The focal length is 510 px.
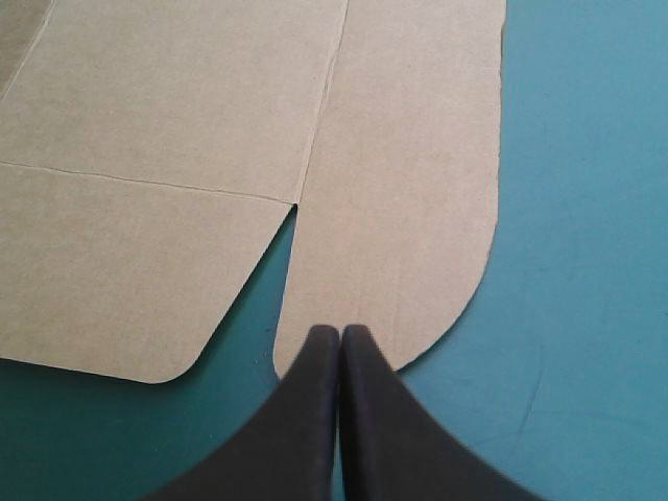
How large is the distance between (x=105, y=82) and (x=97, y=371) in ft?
0.55

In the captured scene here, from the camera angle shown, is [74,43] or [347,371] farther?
[74,43]

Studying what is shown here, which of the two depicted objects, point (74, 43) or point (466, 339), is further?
point (74, 43)

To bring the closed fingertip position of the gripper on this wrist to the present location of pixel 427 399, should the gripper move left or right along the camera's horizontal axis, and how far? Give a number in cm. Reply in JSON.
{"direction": "right", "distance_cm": 3.8}

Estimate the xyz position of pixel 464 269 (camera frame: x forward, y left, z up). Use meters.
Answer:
(0.240, -0.061, -0.020)

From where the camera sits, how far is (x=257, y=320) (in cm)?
23.7

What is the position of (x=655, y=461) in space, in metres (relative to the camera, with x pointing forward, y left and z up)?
(0.200, -0.124, -0.091)

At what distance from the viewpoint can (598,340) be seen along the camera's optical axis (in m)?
0.22

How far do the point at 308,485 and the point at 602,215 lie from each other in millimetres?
229

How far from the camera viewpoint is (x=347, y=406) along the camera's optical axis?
9.6 centimetres

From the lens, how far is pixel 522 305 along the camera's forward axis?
0.23 m

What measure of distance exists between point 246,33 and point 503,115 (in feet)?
0.52

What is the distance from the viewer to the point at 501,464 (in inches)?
8.04

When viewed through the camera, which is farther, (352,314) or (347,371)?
(352,314)

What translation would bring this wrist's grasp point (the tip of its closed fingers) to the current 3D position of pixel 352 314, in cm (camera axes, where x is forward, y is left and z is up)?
(11.3, -0.7, -0.8)

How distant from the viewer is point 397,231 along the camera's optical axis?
25.1 cm

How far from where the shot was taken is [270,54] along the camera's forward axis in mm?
304

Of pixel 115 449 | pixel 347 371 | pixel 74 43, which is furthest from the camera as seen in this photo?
pixel 74 43

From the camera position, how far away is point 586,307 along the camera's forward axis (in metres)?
0.23

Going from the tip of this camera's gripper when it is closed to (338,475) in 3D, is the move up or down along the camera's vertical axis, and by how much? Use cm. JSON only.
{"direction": "down", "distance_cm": 6.0}

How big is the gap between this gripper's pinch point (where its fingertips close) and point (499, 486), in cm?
6.3

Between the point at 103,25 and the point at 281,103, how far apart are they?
0.14 m

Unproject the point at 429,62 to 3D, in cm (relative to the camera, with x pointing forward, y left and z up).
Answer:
(29.6, -5.5, 9.4)

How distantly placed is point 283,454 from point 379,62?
0.27 m

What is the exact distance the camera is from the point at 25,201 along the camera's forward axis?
0.890 feet

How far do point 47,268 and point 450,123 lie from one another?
0.710 feet

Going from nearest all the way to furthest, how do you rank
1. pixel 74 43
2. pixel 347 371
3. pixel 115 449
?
pixel 347 371 < pixel 115 449 < pixel 74 43
